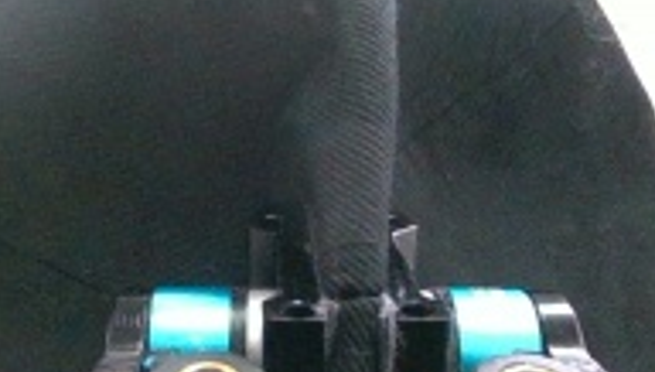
the depth at point (216, 366) in centimeters?
7.7 centimeters

the depth at the folded brim at (359, 336) in centimeters?
9.1 centimeters

the depth at point (104, 257) in centimeters?
15.2 centimeters

the depth at point (537, 315) in centimeters?
9.2 centimeters

the depth at point (196, 332) in centimeters?
8.9 centimeters

distance the folded brim at (359, 336) and point (537, 315)
(in centimeters)
2.2 centimeters

